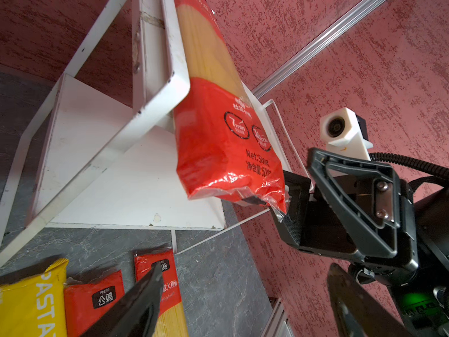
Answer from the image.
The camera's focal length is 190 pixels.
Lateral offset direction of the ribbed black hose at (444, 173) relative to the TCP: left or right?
Right.
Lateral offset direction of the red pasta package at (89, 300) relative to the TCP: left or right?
Left.
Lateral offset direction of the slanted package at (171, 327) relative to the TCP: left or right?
Left.
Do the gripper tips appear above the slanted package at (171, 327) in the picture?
Yes.
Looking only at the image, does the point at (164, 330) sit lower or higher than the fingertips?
Lower.
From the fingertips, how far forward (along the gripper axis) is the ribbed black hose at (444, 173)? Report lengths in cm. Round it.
6 centimeters.
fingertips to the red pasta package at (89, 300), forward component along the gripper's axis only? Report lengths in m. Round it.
0.10 meters.
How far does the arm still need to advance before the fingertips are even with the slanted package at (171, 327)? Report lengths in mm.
130 millimeters.
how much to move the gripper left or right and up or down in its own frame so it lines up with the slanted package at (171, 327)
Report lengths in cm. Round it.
Left by 14 centimeters, down by 33 centimeters.
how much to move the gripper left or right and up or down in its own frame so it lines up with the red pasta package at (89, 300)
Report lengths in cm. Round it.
Left by 23 centimeters, down by 19 centimeters.
